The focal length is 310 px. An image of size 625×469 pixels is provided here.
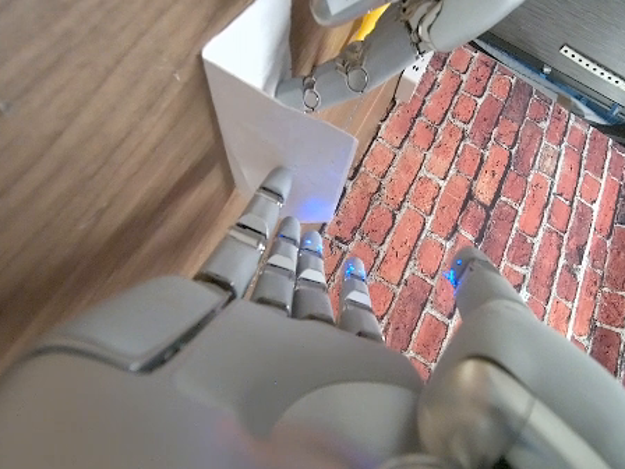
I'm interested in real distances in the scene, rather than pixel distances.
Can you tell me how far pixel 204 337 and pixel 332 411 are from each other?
0.03 meters

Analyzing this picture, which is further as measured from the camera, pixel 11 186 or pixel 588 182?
pixel 588 182

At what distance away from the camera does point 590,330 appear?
660mm

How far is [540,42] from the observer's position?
1566 mm

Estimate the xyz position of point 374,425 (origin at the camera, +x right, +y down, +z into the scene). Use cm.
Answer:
(1.2, 3.4, 5.7)

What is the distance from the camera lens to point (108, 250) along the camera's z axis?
0.15 meters

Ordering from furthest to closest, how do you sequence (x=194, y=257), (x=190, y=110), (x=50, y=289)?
(x=194, y=257) > (x=190, y=110) > (x=50, y=289)

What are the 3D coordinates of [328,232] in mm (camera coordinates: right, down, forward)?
(40, -3, 698)

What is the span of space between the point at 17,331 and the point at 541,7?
213.2 cm

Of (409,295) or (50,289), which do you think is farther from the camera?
(409,295)

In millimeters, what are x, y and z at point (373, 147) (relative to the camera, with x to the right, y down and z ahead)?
(158, -203, 781)

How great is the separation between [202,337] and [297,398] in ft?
0.07

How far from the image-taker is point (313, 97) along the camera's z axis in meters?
0.22

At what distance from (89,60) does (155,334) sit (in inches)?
3.51

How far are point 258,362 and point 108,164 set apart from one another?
106 millimetres

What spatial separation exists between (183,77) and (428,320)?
2.043ft

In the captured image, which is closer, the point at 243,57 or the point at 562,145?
the point at 243,57

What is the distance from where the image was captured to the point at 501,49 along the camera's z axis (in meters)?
1.69

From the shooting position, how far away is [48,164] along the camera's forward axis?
0.11 meters

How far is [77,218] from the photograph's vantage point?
131 millimetres

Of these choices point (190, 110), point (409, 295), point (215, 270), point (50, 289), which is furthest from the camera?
point (409, 295)

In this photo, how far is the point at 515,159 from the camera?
79.4 centimetres

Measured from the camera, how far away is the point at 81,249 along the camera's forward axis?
139 millimetres
